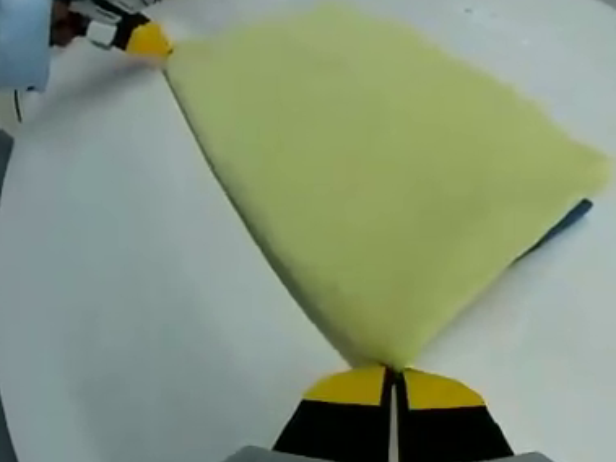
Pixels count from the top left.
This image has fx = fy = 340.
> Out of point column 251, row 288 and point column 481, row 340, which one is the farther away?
My answer is point column 251, row 288.
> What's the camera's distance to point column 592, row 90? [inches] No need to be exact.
Depth: 9 inches.
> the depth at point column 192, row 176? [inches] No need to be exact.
It's 8 inches away.
